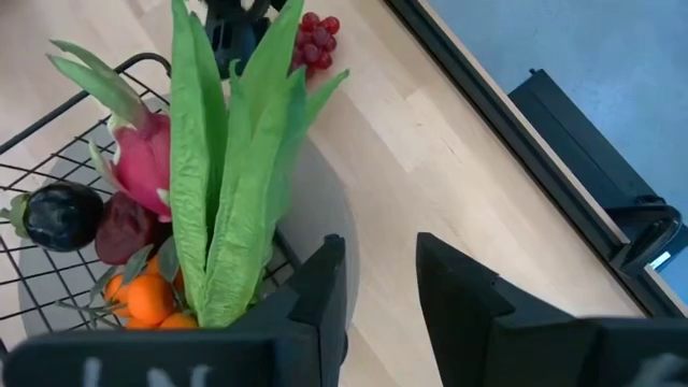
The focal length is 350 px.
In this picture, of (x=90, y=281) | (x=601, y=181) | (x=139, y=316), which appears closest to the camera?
(x=139, y=316)

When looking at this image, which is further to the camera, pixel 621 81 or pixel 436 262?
pixel 621 81

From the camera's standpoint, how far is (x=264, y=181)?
0.568 ft

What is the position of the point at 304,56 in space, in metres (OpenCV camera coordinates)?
(-0.037, -0.139, 0.346)

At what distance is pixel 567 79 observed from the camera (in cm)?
111.4

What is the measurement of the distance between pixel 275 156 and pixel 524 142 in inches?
11.23

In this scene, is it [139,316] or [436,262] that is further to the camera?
[139,316]

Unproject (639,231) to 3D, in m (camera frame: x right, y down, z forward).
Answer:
(0.286, 0.035, 0.328)

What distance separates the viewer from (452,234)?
0.36m

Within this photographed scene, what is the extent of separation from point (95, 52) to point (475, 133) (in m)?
0.45

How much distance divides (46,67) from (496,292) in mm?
544

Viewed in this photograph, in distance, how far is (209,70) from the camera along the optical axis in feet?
0.61

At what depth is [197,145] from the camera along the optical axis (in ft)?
0.62

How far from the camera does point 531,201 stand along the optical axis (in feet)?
1.17

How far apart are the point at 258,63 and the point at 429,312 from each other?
155mm

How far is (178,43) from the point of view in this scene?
167 millimetres

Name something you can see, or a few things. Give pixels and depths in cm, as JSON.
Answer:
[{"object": "pink dragon fruit", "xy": [145, 161], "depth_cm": 28.2}, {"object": "dark round fruit", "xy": [58, 215], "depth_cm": 29.9}]

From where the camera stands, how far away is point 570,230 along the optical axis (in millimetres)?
350
